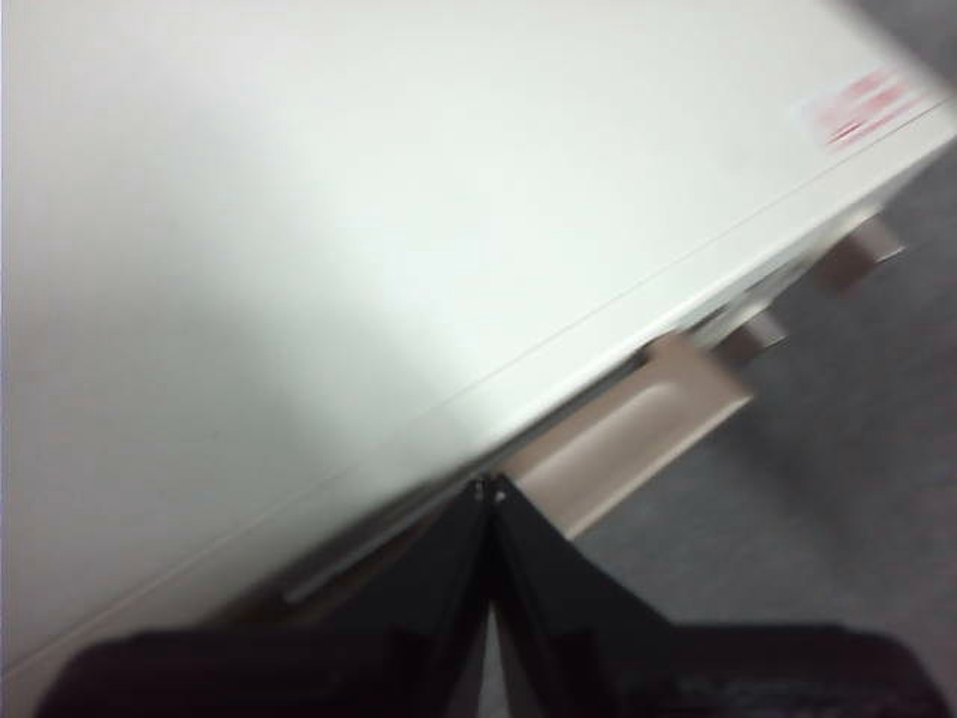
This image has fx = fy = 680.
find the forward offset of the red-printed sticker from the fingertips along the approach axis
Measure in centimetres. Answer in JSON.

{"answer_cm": 12.3}

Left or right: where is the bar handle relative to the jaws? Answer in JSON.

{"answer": "right"}

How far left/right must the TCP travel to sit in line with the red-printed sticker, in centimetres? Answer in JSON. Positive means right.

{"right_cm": 11.9}

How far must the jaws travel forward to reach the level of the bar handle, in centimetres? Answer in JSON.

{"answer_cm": 4.4}

